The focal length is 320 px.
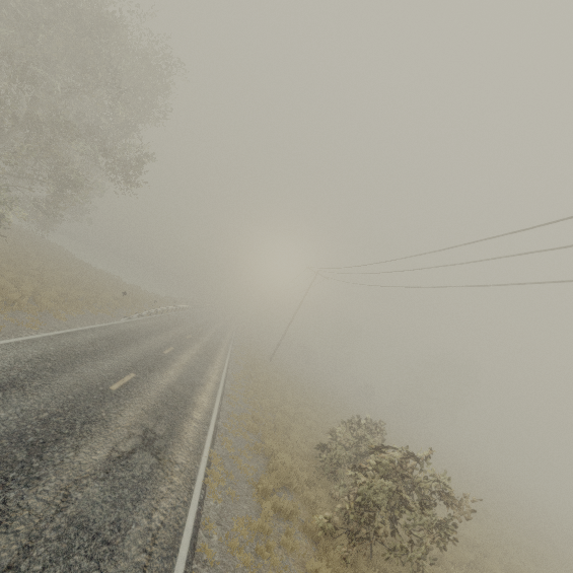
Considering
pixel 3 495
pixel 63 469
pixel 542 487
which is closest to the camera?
pixel 3 495

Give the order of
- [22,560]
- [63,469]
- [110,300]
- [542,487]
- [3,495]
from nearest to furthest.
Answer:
1. [22,560]
2. [3,495]
3. [63,469]
4. [110,300]
5. [542,487]

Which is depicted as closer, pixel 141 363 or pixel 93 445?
pixel 93 445

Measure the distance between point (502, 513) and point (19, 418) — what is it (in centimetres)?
3126

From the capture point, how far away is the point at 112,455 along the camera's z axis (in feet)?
24.2

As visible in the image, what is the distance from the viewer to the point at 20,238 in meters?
29.4

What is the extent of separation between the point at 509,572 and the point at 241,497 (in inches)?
501

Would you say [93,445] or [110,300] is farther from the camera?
[110,300]

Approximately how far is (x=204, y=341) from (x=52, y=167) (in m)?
16.5

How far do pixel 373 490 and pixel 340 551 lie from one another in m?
1.72

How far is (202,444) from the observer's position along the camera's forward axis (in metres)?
10.4

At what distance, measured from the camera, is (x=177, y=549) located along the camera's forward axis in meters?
6.09

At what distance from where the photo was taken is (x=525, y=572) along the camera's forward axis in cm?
1457

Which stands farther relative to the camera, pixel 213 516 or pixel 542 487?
pixel 542 487

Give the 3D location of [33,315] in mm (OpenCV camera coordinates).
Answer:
(-11066, 1301, 13696)

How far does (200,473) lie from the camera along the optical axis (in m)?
8.86

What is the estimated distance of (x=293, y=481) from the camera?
440 inches
